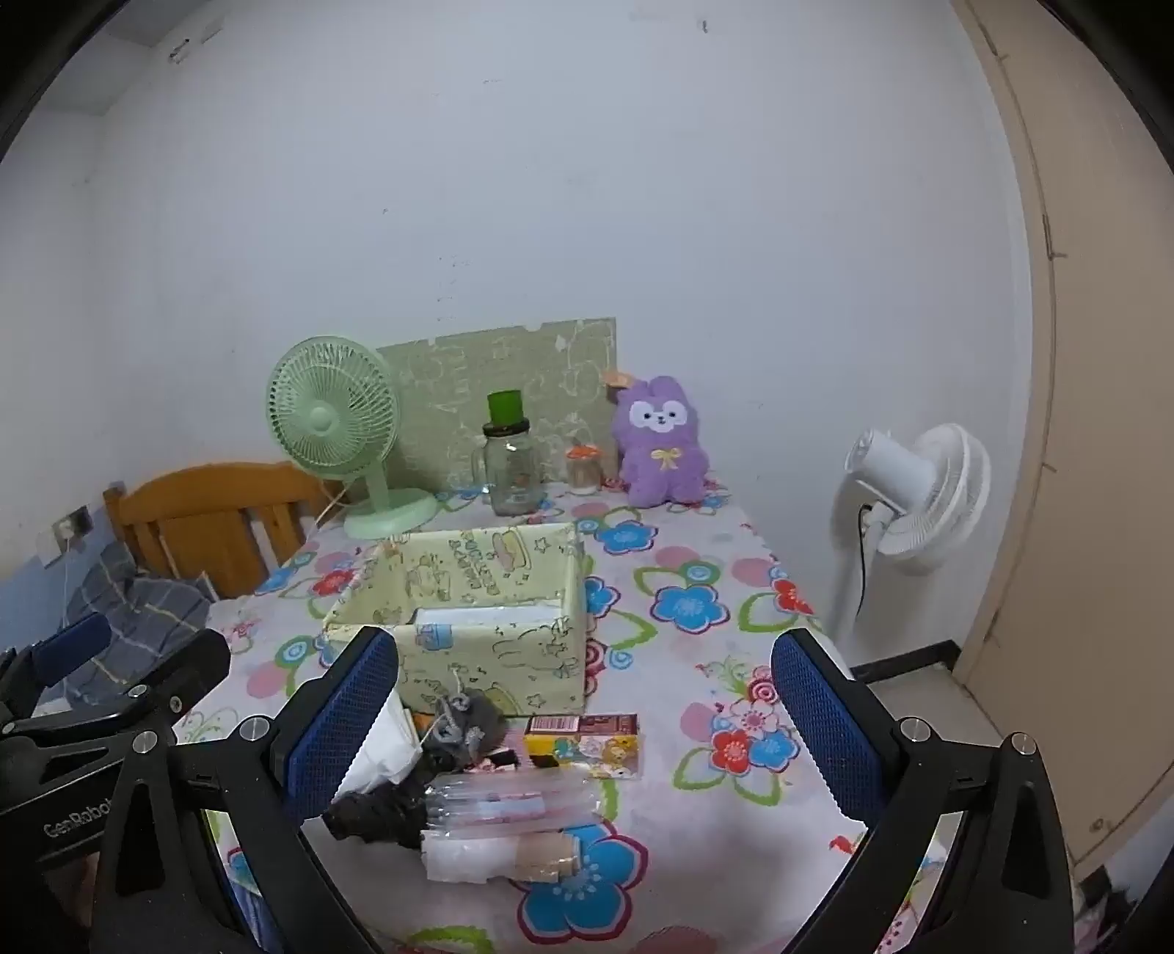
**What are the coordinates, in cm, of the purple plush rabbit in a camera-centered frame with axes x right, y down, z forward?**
(10.7, -11.8, 67.9)

